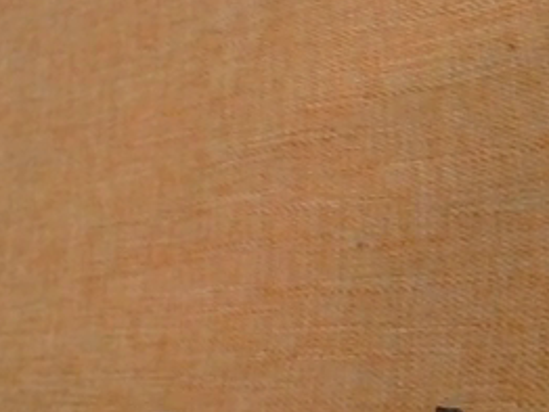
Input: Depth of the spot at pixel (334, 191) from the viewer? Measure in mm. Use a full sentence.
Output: From the lens, the spot at pixel (334, 191) is about 274 millimeters away.
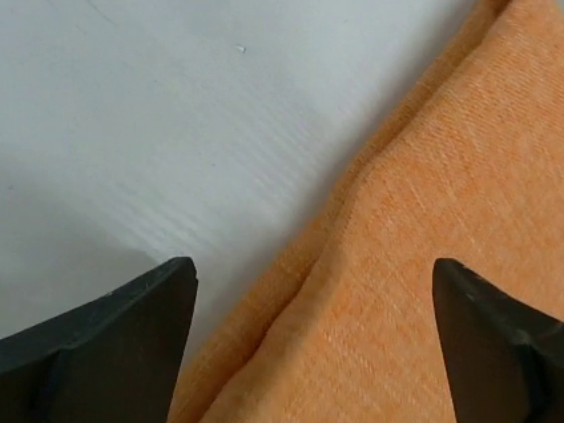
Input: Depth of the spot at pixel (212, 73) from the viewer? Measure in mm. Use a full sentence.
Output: From the lens, the spot at pixel (212, 73) is about 186 millimeters away.
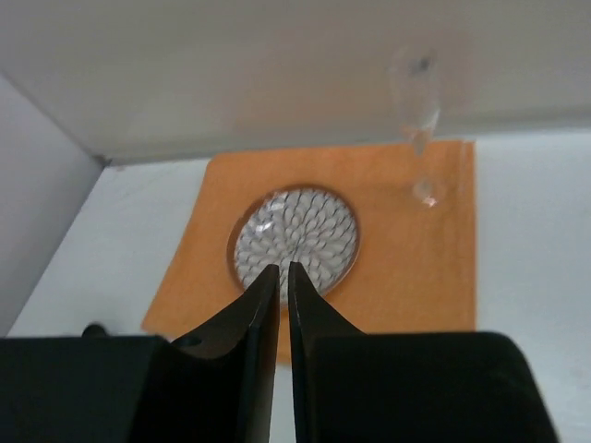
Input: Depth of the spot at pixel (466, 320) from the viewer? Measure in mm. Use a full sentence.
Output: From the lens, the spot at pixel (466, 320) is about 407 millimeters away.
